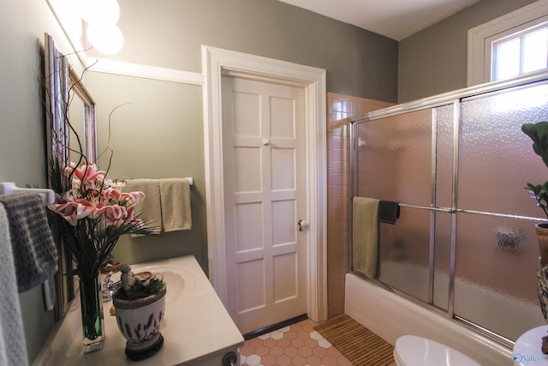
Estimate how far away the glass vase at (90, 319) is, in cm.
74.0
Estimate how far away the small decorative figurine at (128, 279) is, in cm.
73.7
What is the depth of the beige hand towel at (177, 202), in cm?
147.7
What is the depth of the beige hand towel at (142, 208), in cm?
142.4
